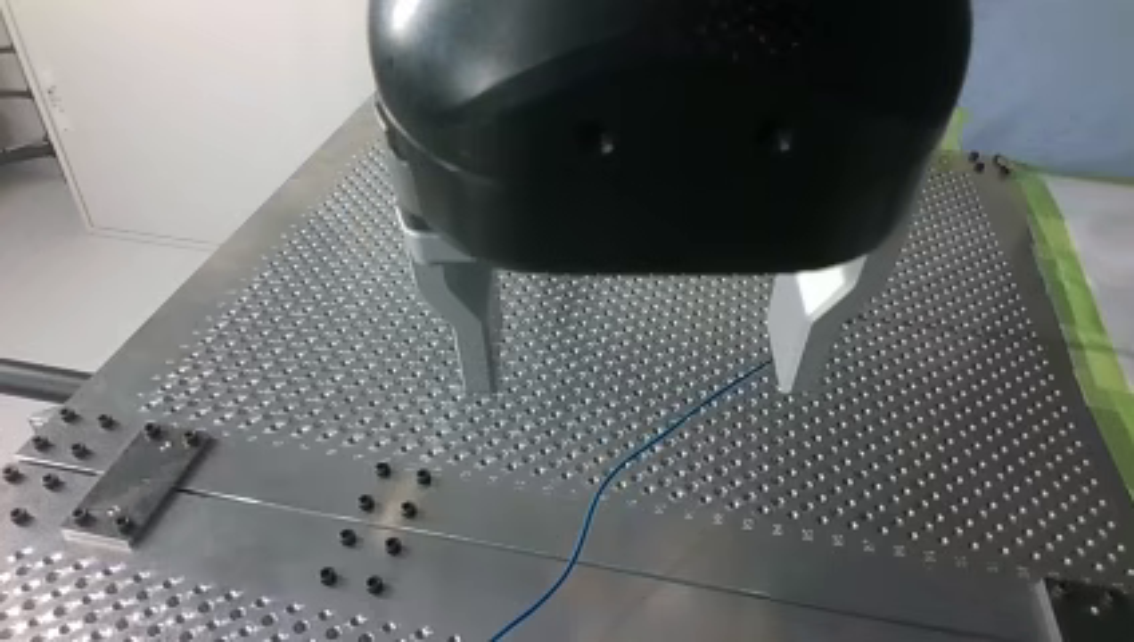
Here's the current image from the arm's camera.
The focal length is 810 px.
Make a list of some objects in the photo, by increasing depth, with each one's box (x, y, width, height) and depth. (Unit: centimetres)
1. metal bar: [0, 358, 91, 46], 67.3 cm
2. green tape: [1016, 169, 118, 326], 69.7 cm
3. white cabinet: [0, 0, 374, 246], 178.0 cm

